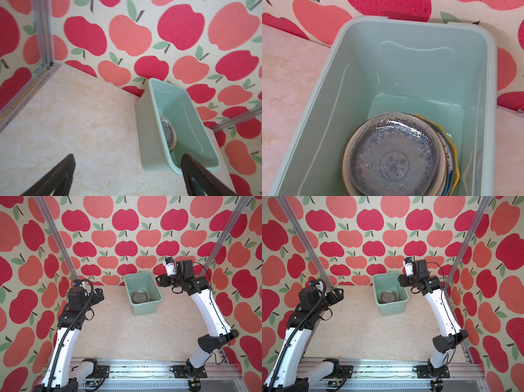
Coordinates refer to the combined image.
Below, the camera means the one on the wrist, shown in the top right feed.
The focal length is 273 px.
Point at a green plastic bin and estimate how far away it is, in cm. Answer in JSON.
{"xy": [306, 159], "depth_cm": 37.7}
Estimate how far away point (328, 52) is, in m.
0.698
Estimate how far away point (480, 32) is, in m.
0.421
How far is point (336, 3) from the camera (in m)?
0.584
